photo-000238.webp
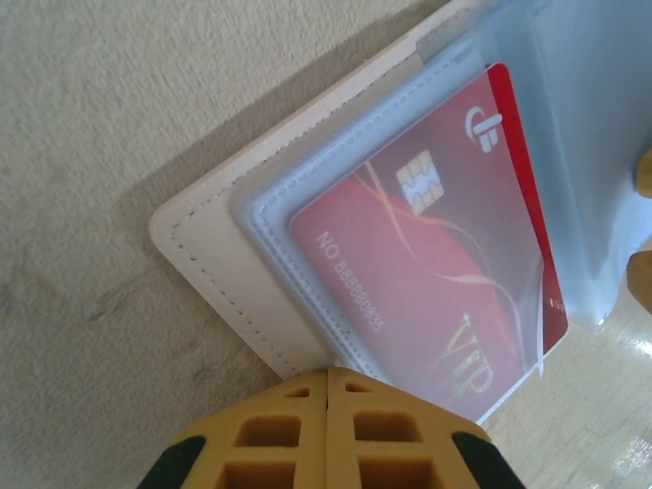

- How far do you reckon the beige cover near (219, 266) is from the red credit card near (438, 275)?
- In the real scene, the beige cover near (219, 266) and the red credit card near (438, 275) are separated by 1.9 in, point to point.
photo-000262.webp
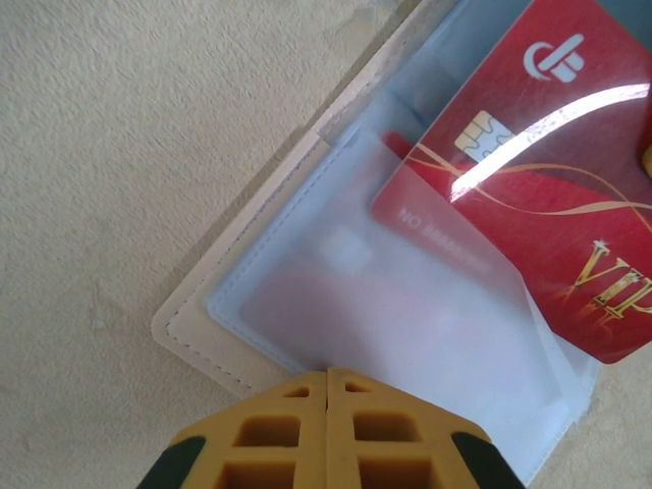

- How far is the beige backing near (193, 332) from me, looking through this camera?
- The estimated depth of the beige backing near (193, 332) from the camera is 3.7 in.
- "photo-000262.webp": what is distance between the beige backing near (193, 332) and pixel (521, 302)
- distance from the beige backing near (193, 332) to pixel (521, 302) is roughly 3.2 in
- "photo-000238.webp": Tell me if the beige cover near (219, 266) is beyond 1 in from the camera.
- yes
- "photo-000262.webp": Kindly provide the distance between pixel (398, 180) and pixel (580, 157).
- Straight-line distance, pixel (398, 180) to pixel (580, 157): 1.5 in.
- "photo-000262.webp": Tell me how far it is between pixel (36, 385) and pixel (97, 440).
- Pixel (36, 385) and pixel (97, 440) are 0.8 in apart.
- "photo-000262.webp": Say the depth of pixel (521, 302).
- The distance between the lens and pixel (521, 302) is 4.0 in.
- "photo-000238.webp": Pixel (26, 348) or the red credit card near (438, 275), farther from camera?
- Of pixel (26, 348) and the red credit card near (438, 275), the one sitting further away is the red credit card near (438, 275).
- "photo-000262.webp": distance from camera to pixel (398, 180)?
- The image puts pixel (398, 180) at a depth of 3.4 in.
